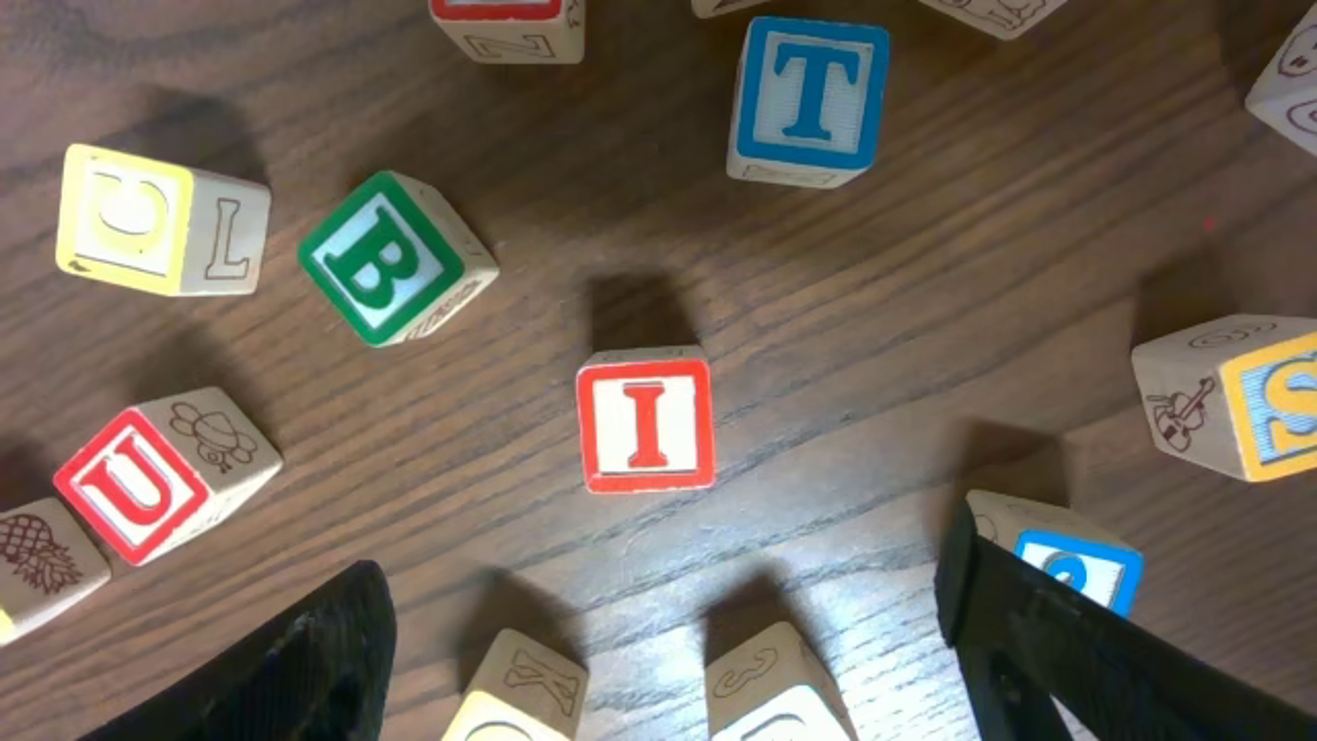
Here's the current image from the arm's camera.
From this photo, how wide is the yellow block seen at column 126, row 198? (in mm) Number only.
30

I'd like to know the distance between the yellow-faced cube seen at column 161, row 223 and the yellow block seen at column 126, row 198. (in mm) Number only.
9

